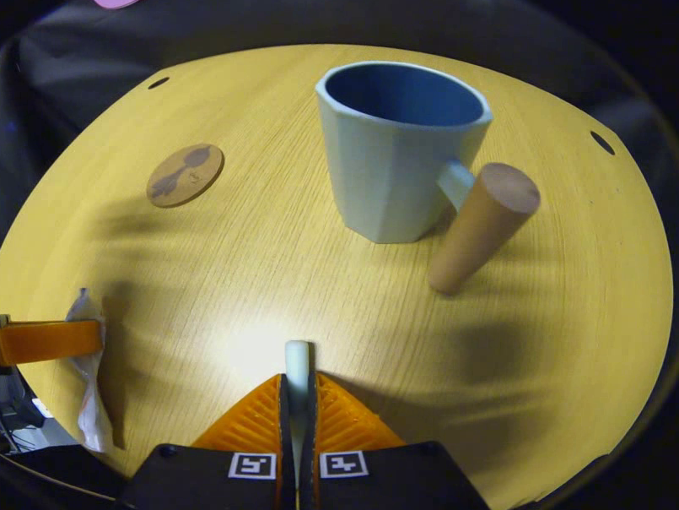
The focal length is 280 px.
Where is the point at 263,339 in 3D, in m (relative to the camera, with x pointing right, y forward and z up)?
(-0.042, 0.141, -0.054)

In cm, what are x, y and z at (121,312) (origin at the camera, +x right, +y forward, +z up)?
(-16.2, 15.0, -4.8)

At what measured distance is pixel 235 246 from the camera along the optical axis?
0.167 m

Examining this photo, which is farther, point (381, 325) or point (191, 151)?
point (191, 151)

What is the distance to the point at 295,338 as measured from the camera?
14.1 centimetres

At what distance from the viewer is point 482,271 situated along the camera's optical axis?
0.150 meters

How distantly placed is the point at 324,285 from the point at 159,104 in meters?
0.395

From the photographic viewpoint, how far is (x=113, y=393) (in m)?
0.123

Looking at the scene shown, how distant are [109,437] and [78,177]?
37.4cm

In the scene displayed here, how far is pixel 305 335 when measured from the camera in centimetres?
14.1

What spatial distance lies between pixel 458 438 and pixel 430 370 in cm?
5.4

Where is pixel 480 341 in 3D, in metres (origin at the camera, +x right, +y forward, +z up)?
(0.082, 0.132, -0.053)

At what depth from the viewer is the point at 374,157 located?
0.097 meters

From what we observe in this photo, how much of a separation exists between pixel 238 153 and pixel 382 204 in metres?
0.150

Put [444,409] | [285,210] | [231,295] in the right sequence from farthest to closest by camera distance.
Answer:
[285,210]
[231,295]
[444,409]

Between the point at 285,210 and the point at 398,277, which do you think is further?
the point at 285,210

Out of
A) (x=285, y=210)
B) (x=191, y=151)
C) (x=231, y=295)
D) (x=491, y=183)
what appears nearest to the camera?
(x=491, y=183)

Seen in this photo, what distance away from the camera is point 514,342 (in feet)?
0.425

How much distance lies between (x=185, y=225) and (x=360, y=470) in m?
0.199

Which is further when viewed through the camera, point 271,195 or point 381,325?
point 271,195

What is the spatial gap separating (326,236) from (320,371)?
0.089 meters

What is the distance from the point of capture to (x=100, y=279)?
0.164 metres

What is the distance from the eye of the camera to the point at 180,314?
0.488ft
